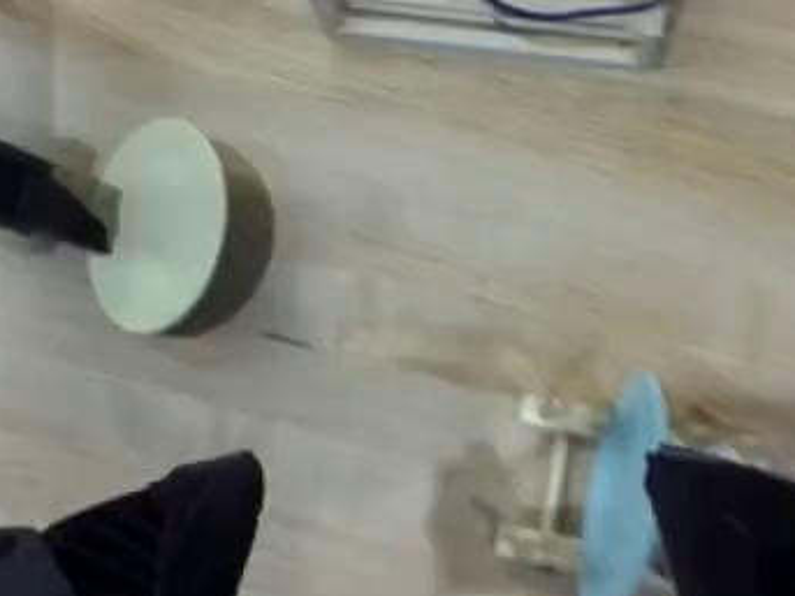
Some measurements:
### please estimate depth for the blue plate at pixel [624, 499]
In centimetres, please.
About 37.2 centimetres.

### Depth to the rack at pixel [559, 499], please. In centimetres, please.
About 43.9 centimetres.

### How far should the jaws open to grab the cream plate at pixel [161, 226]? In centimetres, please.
About 9.0 centimetres.

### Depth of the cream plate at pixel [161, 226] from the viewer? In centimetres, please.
About 45.3 centimetres.

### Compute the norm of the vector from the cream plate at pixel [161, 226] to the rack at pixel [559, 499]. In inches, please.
About 10.1 inches.

